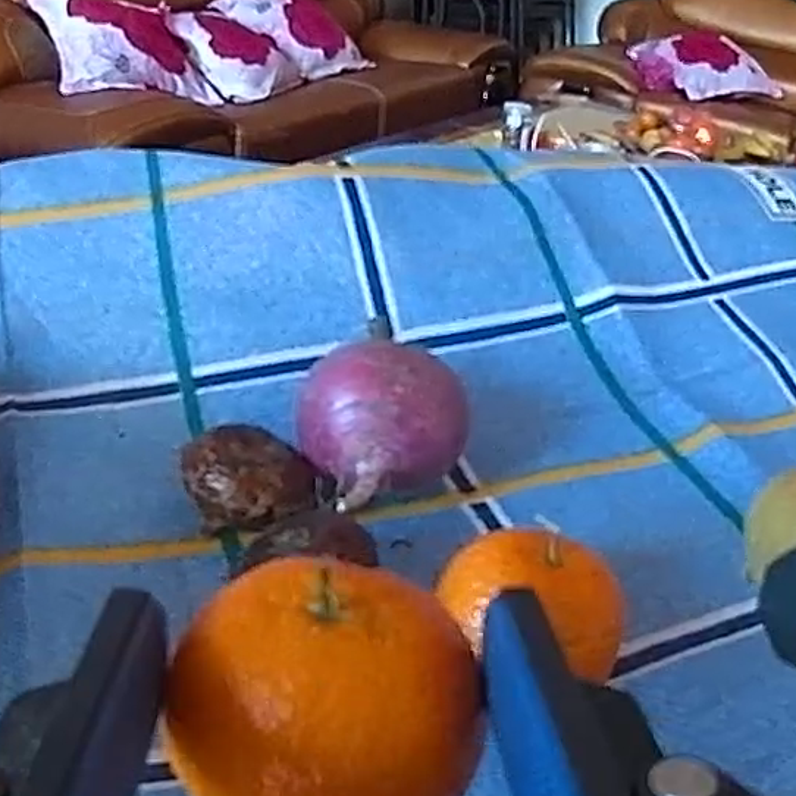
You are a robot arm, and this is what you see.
Query: If the camera pans steadily, which direction, right or left, makes the blue checked cloth at <643, 322> drop out of view soonest?
Result: left
Query: Suppose a toy car drives from the blue checked cloth at <643, 322> straight to the photo's left side. Does it have to cross the middle of the photo?
Result: yes
